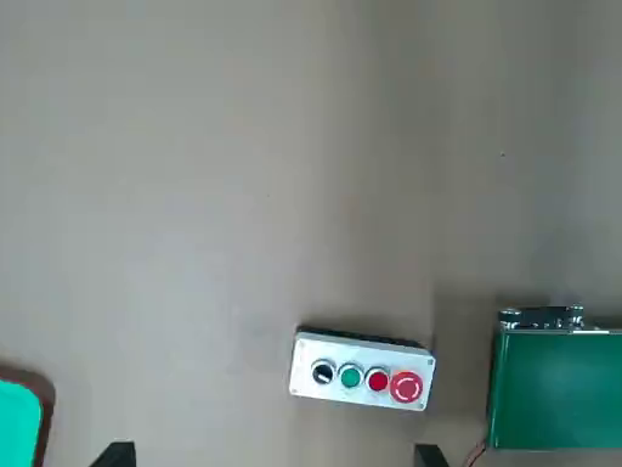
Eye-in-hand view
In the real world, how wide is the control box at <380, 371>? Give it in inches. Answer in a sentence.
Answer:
The physical width of the control box at <380, 371> comes out to 3.2 in.
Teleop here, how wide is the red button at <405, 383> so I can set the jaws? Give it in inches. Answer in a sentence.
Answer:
The span of the red button at <405, 383> from edge to edge is 1.5 in.
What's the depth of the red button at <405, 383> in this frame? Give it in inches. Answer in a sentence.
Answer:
In this image, the depth of the red button at <405, 383> is roughly 21.8 in.
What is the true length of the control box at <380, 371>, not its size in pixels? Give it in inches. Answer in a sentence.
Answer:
Measured along its longest side, the control box at <380, 371> is about 6.7 in.
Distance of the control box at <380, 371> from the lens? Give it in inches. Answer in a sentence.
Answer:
The estimated depth of the control box at <380, 371> from the camera is 22.1 in.
